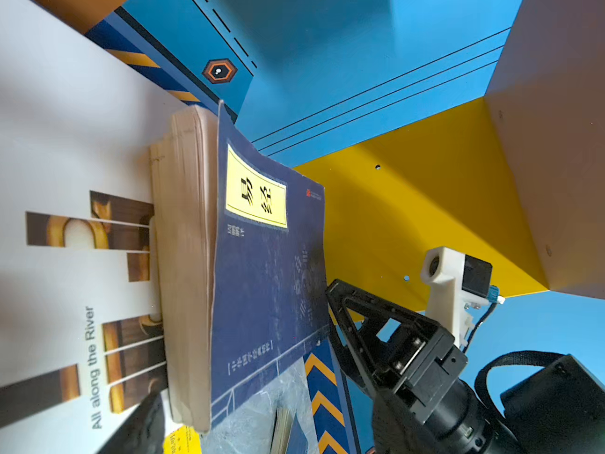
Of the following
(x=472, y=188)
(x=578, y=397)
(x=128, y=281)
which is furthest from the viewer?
(x=472, y=188)

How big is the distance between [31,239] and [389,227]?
13.61 inches

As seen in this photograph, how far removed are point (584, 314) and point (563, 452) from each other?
0.544 m

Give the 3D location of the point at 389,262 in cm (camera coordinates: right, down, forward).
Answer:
(9.9, 3.9, 38.1)

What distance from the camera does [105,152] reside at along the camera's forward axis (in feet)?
0.441

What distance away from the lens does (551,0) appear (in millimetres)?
208

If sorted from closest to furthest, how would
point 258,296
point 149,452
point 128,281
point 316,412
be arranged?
point 149,452 < point 128,281 < point 258,296 < point 316,412

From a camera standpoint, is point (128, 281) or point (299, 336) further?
point (299, 336)

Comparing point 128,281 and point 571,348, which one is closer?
point 128,281

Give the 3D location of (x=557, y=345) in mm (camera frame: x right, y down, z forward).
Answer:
(478, 210, 650)

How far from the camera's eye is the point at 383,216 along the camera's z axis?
38.9cm

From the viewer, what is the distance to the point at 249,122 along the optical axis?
547 mm

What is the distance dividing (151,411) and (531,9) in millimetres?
307

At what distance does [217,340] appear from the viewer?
0.448 feet

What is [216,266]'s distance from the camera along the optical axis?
0.139 metres

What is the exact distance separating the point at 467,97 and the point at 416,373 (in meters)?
0.574

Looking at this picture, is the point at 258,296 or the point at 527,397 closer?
the point at 258,296

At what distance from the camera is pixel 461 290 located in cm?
28.2

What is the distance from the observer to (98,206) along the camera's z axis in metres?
0.125

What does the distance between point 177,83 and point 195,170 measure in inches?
13.53

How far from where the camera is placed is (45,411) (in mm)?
91

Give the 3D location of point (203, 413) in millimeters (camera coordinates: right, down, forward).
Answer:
(-43, 74, 130)

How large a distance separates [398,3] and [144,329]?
1.433ft
